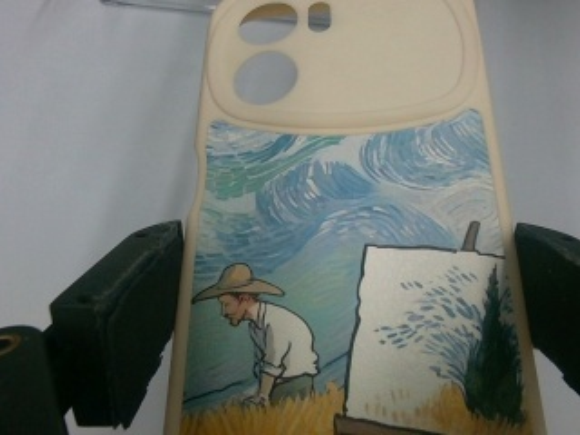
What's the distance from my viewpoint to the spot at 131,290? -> 2.7 inches
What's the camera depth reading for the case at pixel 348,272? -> 3.1 inches
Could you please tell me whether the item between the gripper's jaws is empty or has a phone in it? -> Empty
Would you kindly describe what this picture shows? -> A cream phone case lies between two dark gripper jaws on a pale surface, decorated with a swirling blue sky, a man bending over in golden grass, and a canvas on an easel.
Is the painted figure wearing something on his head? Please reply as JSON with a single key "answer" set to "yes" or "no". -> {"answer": "yes"}
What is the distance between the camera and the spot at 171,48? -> 11.3 inches
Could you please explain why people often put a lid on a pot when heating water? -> A lid traps heat and steam, so the water boils sooner and less energy is wasted.
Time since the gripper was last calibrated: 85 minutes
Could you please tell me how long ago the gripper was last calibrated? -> 85 minutes ago
